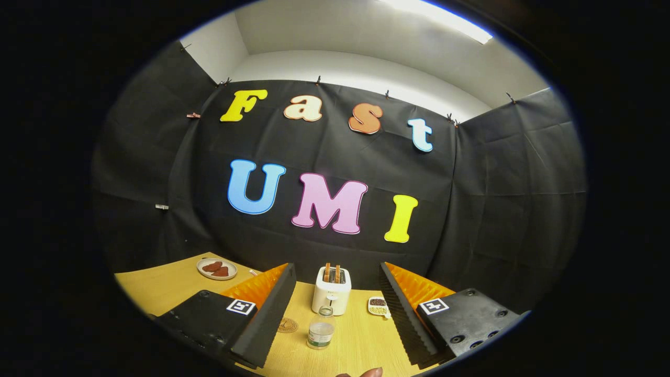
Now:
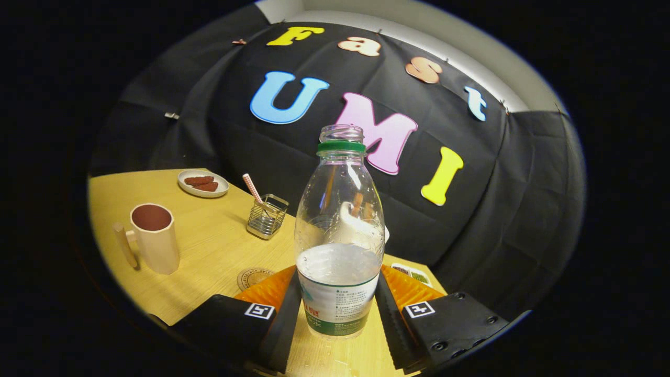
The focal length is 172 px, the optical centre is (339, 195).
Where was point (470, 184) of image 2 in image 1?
[430, 214]
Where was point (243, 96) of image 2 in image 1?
[218, 186]
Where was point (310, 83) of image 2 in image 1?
[270, 170]
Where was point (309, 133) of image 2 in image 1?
[282, 217]
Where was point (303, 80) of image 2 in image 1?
[264, 168]
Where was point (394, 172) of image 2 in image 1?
[357, 231]
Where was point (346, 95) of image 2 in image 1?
[302, 177]
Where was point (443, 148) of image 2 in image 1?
[395, 197]
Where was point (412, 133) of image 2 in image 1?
[364, 195]
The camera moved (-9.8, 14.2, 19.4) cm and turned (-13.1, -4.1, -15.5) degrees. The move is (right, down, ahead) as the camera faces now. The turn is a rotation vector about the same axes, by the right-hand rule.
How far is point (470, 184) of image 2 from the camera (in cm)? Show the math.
Same point in image 1: (430, 214)
Lens distortion: too large to triangulate
Depth by eye: about 67.4 cm
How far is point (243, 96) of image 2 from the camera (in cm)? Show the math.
Same point in image 1: (218, 186)
Lens distortion: too large to triangulate
Depth by eye: about 59.1 cm
